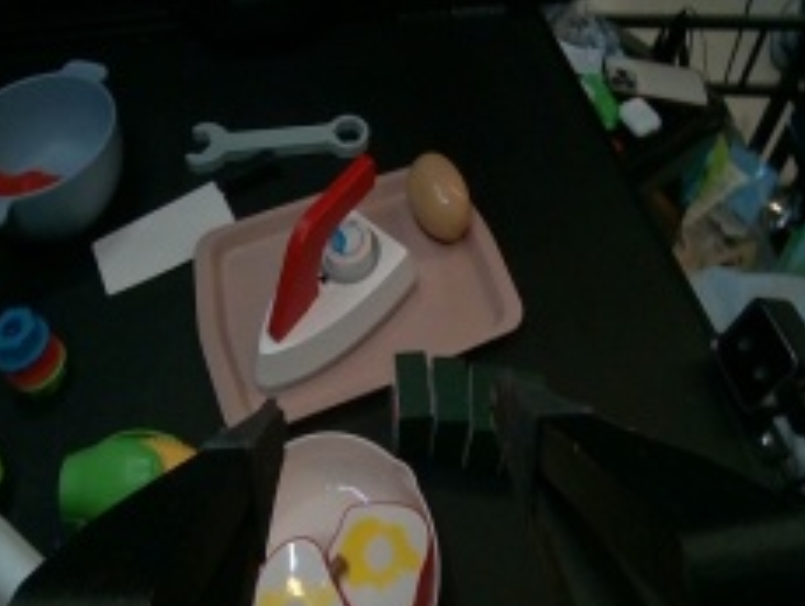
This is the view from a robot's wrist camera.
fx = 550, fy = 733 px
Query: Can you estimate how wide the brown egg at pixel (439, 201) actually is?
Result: About 4.4 cm
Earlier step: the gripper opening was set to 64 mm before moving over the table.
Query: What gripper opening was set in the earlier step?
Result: 64 mm
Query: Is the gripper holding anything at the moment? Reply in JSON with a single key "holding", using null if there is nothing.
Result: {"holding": null}
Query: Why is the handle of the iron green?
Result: It isn't green; the handle is red.
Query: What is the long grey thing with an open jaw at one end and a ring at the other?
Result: A toy wrench
